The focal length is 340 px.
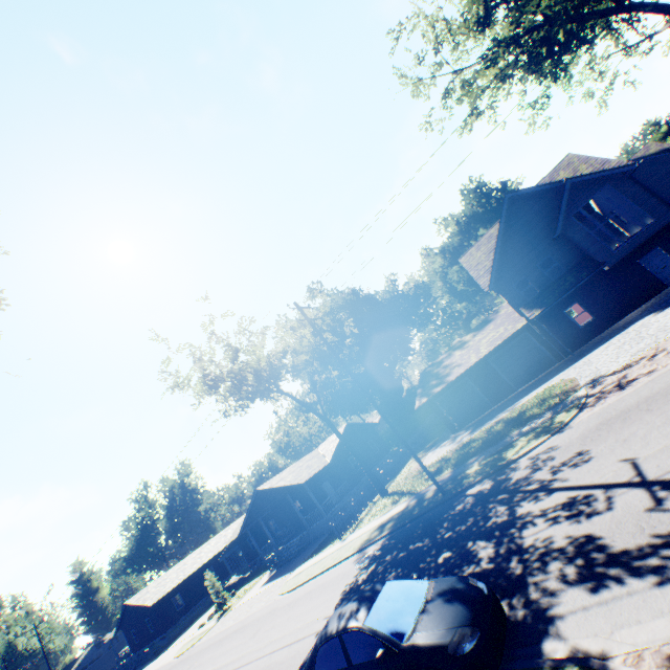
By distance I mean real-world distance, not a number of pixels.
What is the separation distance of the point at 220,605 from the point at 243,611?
9.82 meters

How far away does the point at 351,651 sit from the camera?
6.48 metres

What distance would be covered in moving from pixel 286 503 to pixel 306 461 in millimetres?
5950

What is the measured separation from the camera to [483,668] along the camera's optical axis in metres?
5.20

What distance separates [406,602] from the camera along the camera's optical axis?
264 inches

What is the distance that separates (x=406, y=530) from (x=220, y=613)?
26.6m

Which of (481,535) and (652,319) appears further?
(652,319)

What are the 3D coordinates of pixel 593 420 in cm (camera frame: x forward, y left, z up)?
(1136, -875, -289)

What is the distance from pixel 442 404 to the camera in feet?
91.7

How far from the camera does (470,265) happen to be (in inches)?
1139

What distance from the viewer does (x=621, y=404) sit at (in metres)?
10.9

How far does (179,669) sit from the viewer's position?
22.3 meters

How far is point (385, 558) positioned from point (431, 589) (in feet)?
26.0

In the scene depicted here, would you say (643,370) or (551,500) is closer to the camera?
(551,500)

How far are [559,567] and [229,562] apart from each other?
178 feet

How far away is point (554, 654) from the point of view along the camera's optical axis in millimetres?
5102

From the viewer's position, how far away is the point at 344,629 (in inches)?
264

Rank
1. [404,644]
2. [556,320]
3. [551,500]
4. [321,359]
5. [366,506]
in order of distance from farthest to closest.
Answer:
1. [321,359]
2. [366,506]
3. [556,320]
4. [551,500]
5. [404,644]

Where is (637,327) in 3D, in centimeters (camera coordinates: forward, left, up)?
(1756, -1583, 41)

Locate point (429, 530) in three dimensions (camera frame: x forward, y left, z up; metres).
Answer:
(13.05, -3.69, -7.61)

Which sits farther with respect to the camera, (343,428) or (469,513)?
(343,428)

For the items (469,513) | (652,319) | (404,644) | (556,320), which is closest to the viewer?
(404,644)

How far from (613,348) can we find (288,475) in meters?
27.7
